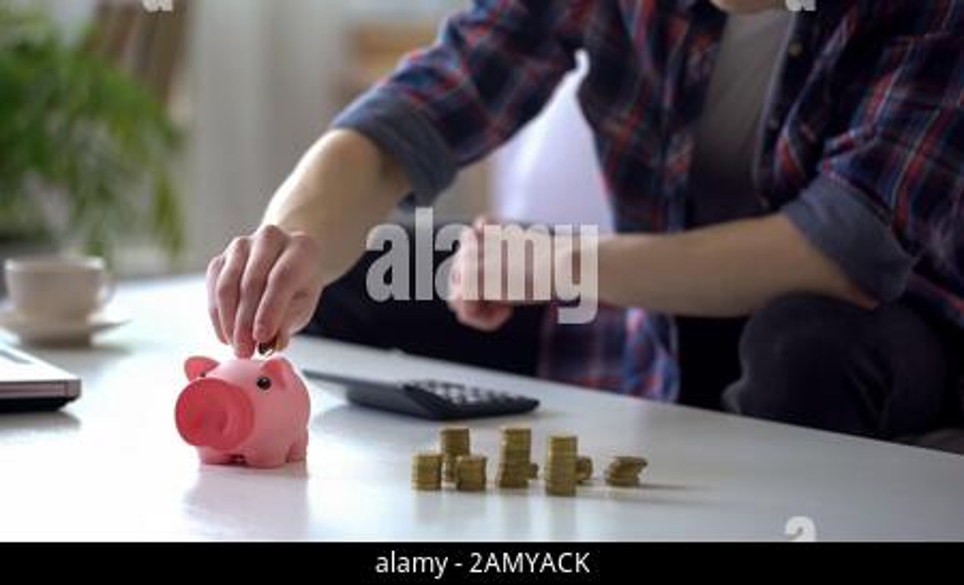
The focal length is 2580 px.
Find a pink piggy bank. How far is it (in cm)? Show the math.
Pixel: (245, 412)
Edge pixels: (178, 397), (307, 425)
Size in pixels = √((307 − 178)² + (425 − 397)²) = 132 px
Actual size ≈ 9.4 cm
Distance = focal length × actual size / size in pixels = 2580 × 9.4 / 132 = 183.7 cm
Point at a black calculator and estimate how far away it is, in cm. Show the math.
Pixel: (427, 397)
Edge pixels: (305, 373), (534, 408)
Size in pixels = √((534 − 305)² + (408 − 373)²) = 232 px
Actual size ≈ 18.4 cm
Distance = focal length × actual size / size in pixels = 2580 × 18.4 / 232 = 204.6 cm
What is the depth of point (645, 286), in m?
2.29
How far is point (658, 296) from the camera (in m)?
2.29
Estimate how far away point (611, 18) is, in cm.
243.6
